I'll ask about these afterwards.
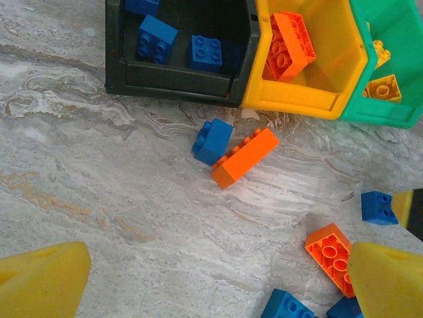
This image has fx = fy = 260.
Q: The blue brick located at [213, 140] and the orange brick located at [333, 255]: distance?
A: Approx. 15.4 cm
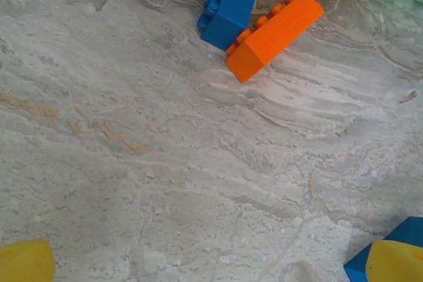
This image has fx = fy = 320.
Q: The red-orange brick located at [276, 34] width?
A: Approx. 2.0 cm
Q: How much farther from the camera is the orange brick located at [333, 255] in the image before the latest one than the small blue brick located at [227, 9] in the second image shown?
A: 6.0 cm
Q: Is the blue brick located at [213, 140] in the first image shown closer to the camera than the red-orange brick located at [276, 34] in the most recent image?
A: No
